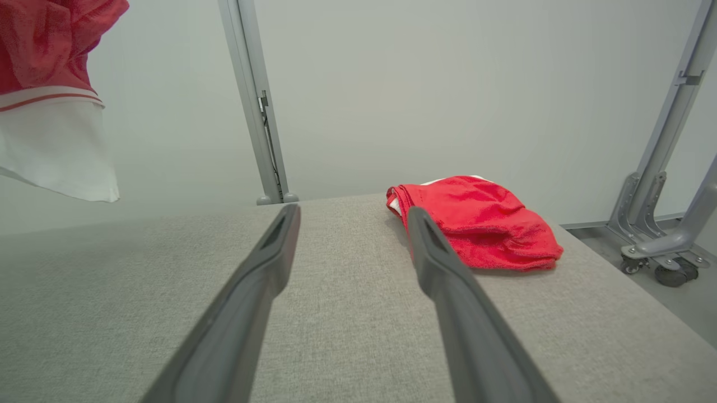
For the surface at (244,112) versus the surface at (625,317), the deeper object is the surface at (244,112).
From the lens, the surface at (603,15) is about 0.562 m away.
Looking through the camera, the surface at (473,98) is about 0.635 m away.
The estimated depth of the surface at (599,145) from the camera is 0.712 m.
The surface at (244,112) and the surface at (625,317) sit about 0.684 m from each other.
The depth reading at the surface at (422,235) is 0.092 m.
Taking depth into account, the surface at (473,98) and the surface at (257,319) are 0.692 m apart.
